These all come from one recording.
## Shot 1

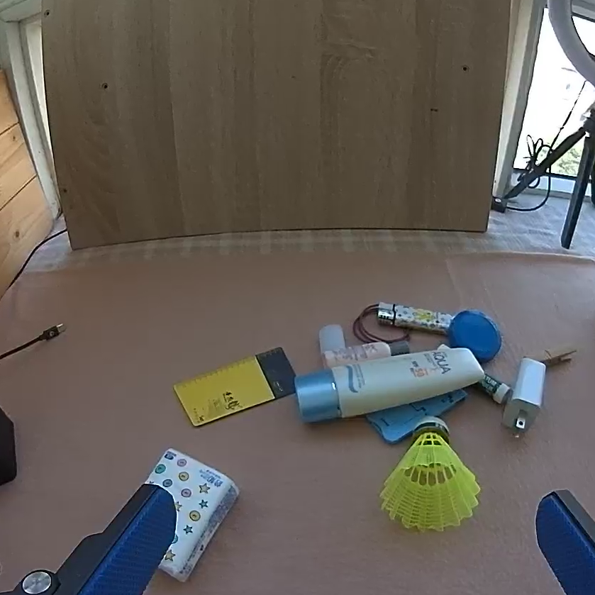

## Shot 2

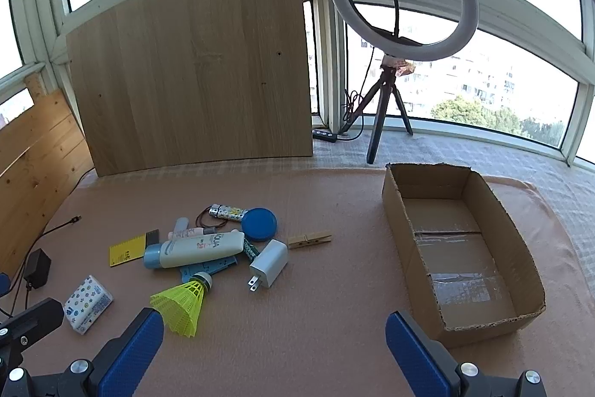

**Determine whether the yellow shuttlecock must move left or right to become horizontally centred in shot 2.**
right

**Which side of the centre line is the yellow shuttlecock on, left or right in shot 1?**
right

